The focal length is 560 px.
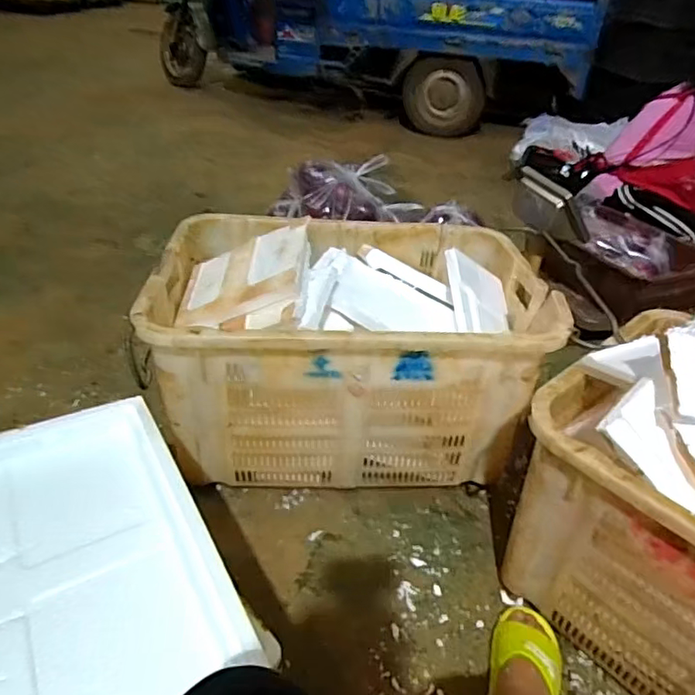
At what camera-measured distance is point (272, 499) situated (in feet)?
3.32

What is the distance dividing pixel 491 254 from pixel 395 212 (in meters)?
0.69

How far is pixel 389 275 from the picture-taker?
108.1 cm

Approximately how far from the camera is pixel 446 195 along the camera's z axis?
8.516 ft

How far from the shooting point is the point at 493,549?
969 millimetres

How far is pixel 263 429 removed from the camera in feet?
3.04

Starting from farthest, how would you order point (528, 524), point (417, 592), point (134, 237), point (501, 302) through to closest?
point (134, 237)
point (501, 302)
point (417, 592)
point (528, 524)

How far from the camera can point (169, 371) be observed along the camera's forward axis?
2.725 feet

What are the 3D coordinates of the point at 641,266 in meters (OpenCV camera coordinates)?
(0.807, -0.222, 1.528)

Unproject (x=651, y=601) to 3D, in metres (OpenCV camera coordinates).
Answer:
(0.370, 0.310, 0.678)

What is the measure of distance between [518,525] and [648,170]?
157.7cm

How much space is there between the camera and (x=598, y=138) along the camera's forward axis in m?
2.37

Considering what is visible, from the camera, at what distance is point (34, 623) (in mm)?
538

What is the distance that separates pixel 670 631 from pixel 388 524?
0.45 m

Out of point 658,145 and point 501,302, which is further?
point 658,145

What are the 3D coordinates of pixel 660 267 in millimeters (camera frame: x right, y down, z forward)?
(874, -224, 1554)

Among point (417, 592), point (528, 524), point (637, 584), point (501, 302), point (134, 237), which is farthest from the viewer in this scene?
point (134, 237)

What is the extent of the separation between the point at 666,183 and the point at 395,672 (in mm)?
1810

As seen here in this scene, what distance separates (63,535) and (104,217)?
5.156 feet

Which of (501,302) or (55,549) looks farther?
(501,302)

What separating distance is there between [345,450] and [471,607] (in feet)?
1.04

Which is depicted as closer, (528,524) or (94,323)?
(528,524)

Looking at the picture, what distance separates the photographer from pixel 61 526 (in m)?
0.65
